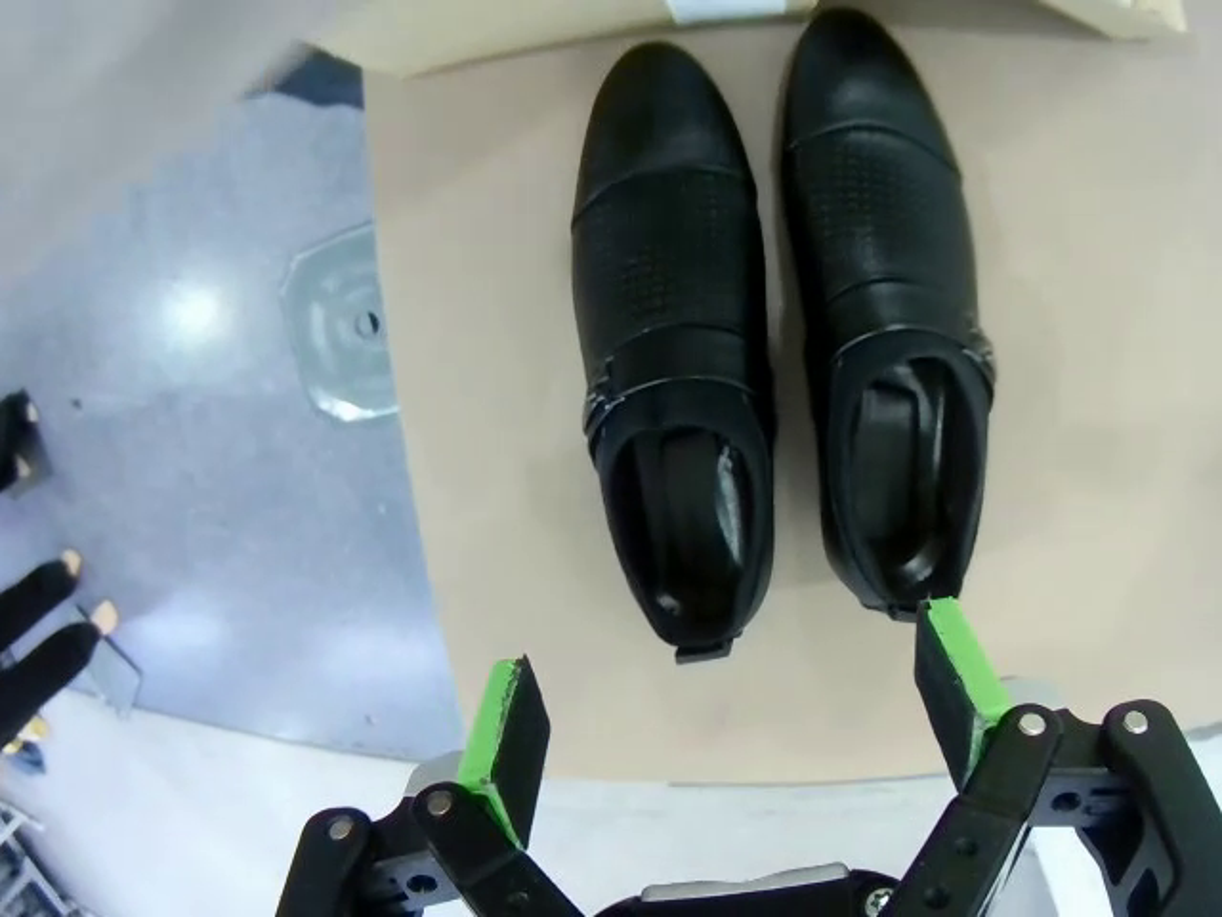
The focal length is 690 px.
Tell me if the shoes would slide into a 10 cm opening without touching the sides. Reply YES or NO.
YES.
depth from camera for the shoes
26.2 cm.
